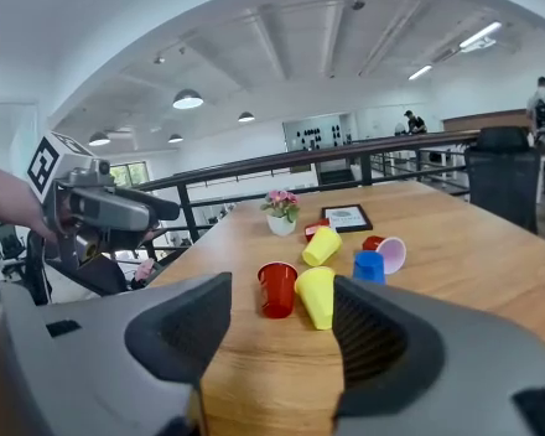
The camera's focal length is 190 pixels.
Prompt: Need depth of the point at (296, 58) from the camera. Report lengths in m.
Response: 3.678

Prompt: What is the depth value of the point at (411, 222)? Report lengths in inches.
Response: 19.2

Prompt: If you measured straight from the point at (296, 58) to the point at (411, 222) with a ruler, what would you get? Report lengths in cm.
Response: 514.9

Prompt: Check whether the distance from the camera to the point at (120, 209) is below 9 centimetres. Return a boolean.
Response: False

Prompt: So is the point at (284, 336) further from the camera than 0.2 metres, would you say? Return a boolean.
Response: True

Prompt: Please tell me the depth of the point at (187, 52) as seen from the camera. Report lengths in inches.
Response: 98.0

